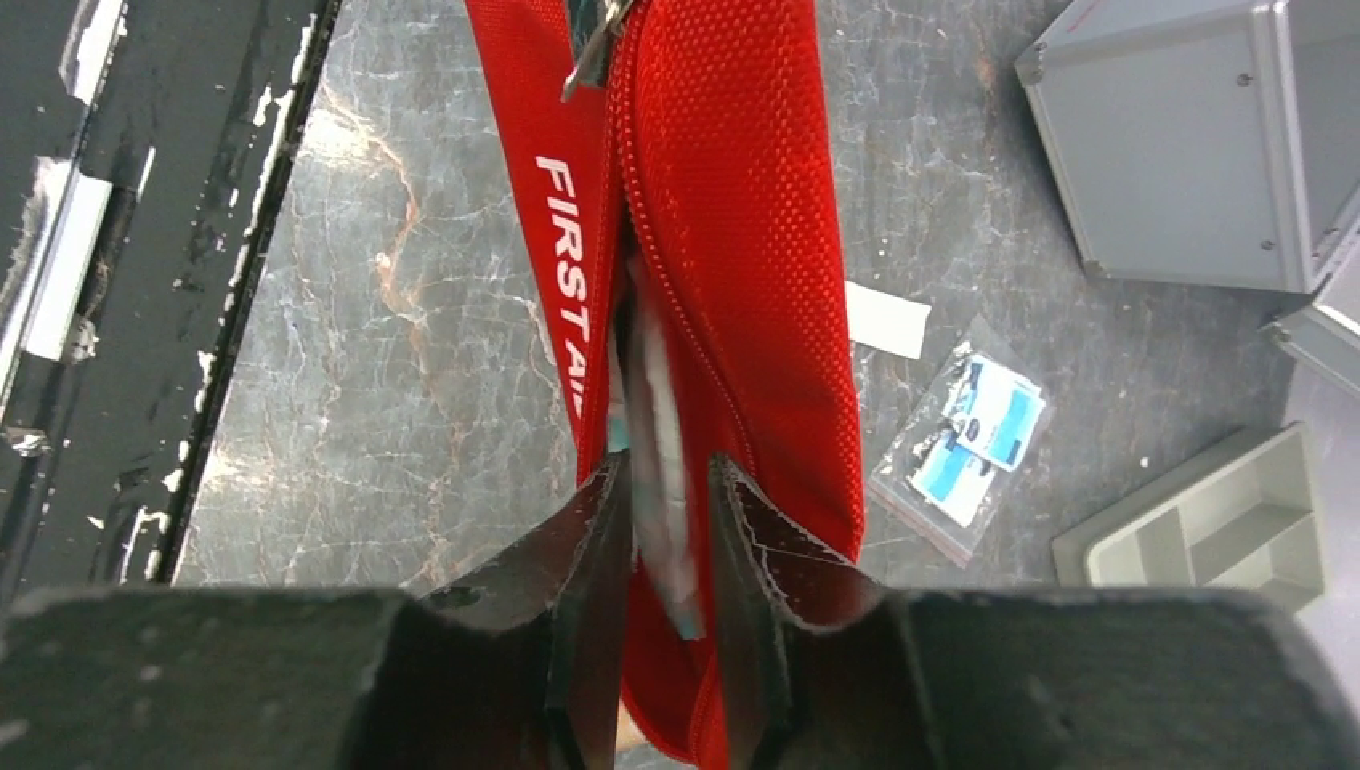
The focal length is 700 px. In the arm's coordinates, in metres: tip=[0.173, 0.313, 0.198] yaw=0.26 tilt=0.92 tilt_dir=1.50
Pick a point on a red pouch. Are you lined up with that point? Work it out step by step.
Red pouch: at (672, 167)
Going straight down, the gripper lands at: (669, 465)
Gap right in the image: about -0.018 m
Gap up in the image: about 0.049 m
Image right, in the arm's axes = (cos(yaw), sin(yaw)) = (cos(0.26), sin(0.26)) = (0.966, 0.257)
Image up, in the arm's axes = (-sin(yaw), cos(yaw)) = (-0.257, 0.966)
Move = gap right * image right + gap up * image up = -0.018 * (0.966, 0.257) + 0.049 * (-0.257, 0.966) = (-0.030, 0.043) m
Goal = tip + move = (0.173, 0.313) + (-0.030, 0.043) = (0.143, 0.356) m
Distance to move = sqrt((-0.030)^2 + 0.043^2) = 0.052 m
Lined up (within 0.02 m)? 0.052 >= 0.02, so no
